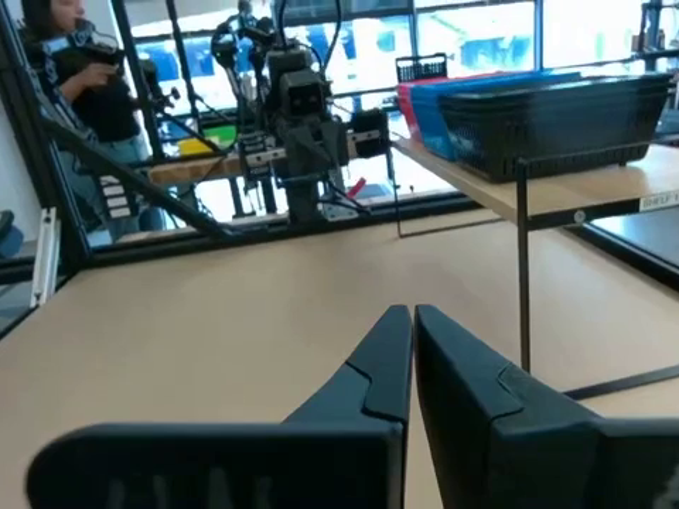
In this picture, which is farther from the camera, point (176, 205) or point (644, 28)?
point (644, 28)

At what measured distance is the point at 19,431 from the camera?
38.7 cm

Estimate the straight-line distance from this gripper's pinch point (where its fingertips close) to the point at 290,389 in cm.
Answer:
29.6

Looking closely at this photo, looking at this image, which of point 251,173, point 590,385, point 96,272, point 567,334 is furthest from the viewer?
point 96,272

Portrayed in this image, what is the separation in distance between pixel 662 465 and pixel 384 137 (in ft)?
1.889

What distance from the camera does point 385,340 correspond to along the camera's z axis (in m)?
0.085

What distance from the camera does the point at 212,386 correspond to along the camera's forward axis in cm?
40.5

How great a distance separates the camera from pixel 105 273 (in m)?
0.719

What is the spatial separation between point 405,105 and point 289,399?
373 mm

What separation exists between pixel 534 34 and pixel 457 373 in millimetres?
3502

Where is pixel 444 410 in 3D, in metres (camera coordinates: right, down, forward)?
(0.018, 0.027, 0.079)

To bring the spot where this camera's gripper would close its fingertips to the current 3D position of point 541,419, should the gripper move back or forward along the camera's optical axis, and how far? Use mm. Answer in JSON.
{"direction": "back", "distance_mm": 50}

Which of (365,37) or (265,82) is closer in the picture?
(265,82)

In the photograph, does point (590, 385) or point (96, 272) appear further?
point (96, 272)

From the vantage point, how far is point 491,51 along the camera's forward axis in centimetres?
300.0

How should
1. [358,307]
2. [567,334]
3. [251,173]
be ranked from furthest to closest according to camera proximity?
[251,173]
[358,307]
[567,334]

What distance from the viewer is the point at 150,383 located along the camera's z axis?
42.3 centimetres

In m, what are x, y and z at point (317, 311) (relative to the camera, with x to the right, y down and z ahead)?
(-0.022, 0.062, 0.504)

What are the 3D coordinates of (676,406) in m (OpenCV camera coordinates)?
(0.229, 0.104, 0.294)

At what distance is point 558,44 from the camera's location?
3016mm

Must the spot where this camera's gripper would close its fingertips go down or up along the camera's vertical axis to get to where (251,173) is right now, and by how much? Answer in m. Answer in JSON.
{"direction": "up", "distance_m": 0.117}

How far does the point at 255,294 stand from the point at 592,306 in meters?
0.373

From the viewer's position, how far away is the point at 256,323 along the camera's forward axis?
503 mm

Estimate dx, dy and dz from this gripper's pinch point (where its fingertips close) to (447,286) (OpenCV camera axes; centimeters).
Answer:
(10.3, 1.7, 40.9)

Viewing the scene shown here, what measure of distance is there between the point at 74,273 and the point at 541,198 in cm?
70.6

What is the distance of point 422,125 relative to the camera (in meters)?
0.520

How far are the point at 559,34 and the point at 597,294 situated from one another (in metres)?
3.207
